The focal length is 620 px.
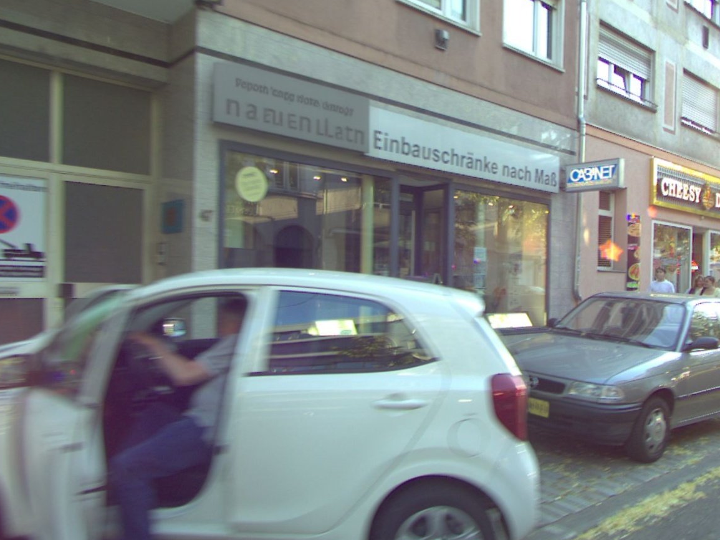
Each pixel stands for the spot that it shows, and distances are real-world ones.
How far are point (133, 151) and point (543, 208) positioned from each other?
7.34 metres

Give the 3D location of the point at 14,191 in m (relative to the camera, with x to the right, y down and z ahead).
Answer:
(-3.70, -0.81, 6.66)

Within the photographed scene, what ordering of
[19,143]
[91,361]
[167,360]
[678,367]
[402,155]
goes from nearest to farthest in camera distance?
1. [91,361]
2. [167,360]
3. [678,367]
4. [19,143]
5. [402,155]

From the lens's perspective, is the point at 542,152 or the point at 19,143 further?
the point at 542,152

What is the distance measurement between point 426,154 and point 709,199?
34.4ft

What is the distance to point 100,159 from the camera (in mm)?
7224

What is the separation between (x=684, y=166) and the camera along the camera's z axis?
14.8 metres

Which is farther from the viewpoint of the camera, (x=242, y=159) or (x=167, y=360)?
(x=242, y=159)

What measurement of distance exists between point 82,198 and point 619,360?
19.3ft

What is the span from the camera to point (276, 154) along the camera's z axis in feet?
24.4

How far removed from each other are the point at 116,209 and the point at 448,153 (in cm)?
470

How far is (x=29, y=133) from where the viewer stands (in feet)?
22.0

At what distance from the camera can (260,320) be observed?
3.46 m

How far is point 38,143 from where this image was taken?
22.3ft

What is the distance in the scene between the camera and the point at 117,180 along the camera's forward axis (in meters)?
7.33

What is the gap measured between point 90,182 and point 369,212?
356cm

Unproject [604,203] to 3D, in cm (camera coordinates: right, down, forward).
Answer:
(543, -141, 1375)

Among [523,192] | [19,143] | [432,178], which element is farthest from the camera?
[523,192]

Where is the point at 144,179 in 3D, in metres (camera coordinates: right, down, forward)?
(-2.61, -1.06, 7.55)

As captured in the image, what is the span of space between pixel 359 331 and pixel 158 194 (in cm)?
523

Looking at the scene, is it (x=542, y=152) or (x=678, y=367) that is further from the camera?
(x=542, y=152)

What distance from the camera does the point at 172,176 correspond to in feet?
24.3

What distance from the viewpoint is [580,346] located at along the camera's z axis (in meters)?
5.76
